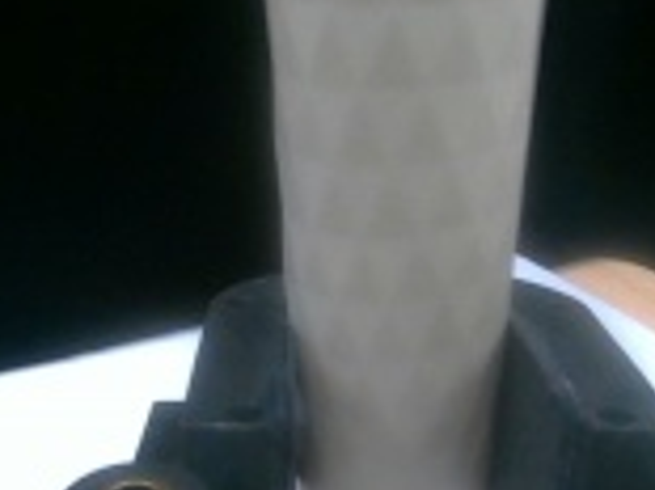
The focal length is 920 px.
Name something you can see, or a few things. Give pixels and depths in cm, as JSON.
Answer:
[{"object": "white ribbed brush handle", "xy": [403, 221], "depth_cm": 8.0}]

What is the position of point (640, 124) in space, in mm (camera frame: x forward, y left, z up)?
(1364, -455, 173)

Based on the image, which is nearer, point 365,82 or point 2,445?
point 365,82

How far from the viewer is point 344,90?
0.249 feet

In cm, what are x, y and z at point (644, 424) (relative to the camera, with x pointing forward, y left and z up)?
(7.4, -2.6, -1.5)

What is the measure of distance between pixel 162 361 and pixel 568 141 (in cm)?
110.2

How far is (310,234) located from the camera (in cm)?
8.4

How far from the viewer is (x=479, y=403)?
9.2 centimetres

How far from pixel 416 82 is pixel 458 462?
0.133 ft

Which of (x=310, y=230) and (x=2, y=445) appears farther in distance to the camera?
(x=2, y=445)

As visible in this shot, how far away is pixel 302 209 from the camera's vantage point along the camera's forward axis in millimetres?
84

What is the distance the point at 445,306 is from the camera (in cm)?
8.4

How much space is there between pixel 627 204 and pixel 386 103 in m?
1.408

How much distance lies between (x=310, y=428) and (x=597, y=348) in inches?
1.17

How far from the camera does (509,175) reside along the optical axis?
0.271ft

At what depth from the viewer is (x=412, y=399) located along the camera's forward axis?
0.288 feet

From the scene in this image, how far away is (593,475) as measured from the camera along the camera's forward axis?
0.242 feet
